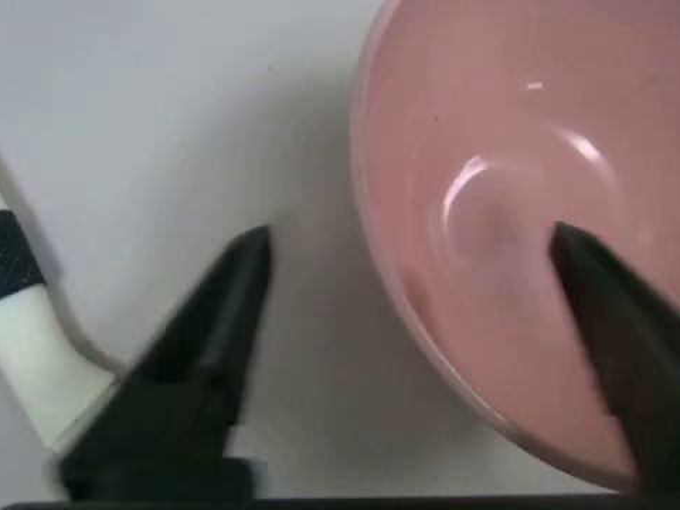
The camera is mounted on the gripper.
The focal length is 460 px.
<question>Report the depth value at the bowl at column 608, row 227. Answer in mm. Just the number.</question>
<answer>170</answer>
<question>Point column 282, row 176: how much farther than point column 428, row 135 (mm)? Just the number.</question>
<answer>27</answer>
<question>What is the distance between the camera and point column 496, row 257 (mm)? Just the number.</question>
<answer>164</answer>
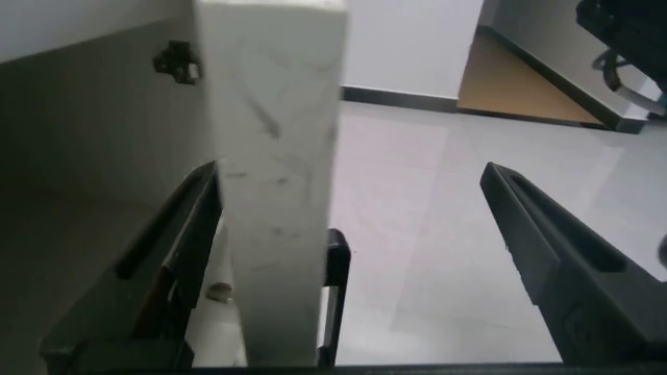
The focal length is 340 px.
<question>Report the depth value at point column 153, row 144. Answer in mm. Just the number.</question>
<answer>450</answer>
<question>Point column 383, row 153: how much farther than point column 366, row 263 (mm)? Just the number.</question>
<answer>489</answer>
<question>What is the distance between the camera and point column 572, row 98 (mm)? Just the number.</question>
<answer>2164</answer>
